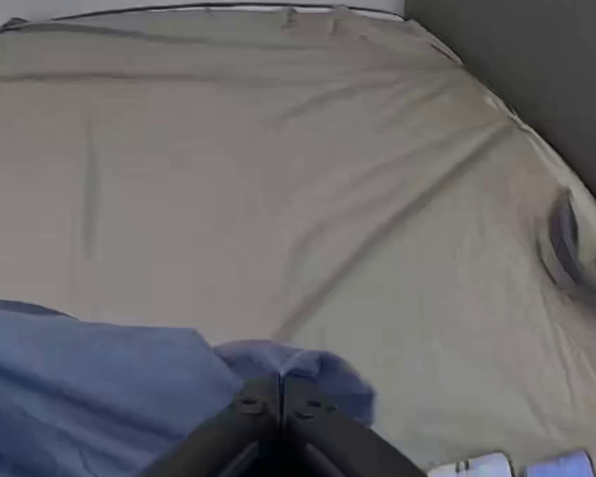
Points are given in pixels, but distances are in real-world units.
direct distance the spot at pixel [540, 308]–the spot at pixel [253, 438]: 402mm
the spot at pixel [253, 438] depth estimate: 82mm
the spot at pixel [540, 308] distance from viewpoint: 378mm
